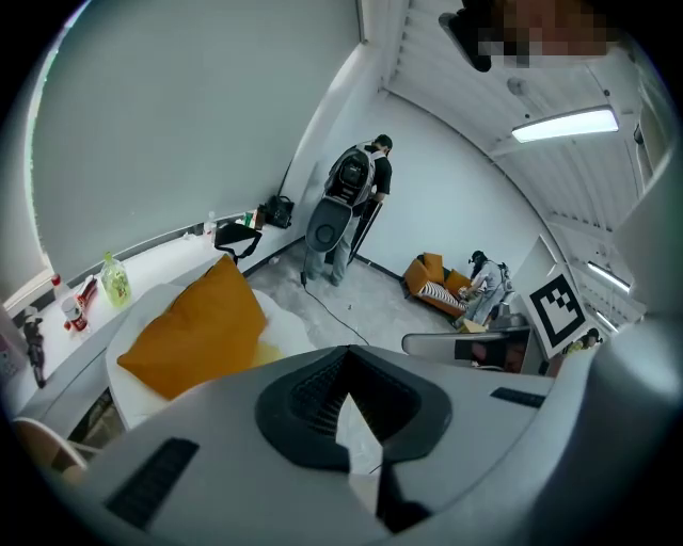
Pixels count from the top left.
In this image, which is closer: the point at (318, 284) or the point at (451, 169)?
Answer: the point at (318, 284)
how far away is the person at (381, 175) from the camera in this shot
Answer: 122 centimeters
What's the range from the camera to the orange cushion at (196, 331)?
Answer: 34 centimeters
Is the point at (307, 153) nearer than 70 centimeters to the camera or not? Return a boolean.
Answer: false
